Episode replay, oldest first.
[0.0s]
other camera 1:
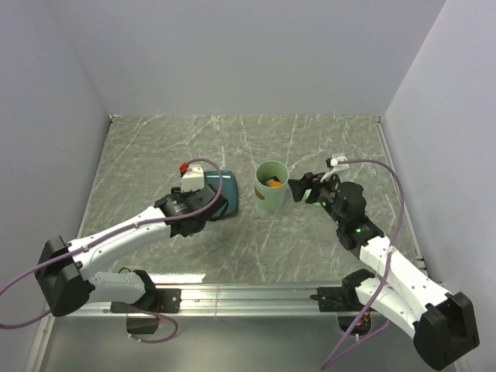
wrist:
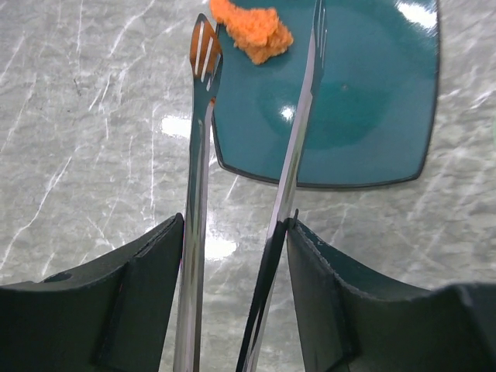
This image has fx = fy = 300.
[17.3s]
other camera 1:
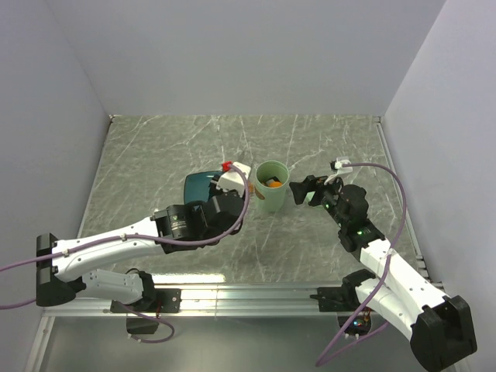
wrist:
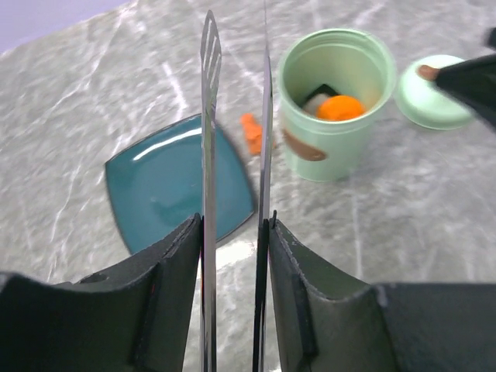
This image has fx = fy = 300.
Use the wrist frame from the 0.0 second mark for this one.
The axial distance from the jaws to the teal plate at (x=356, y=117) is 13.0 cm.
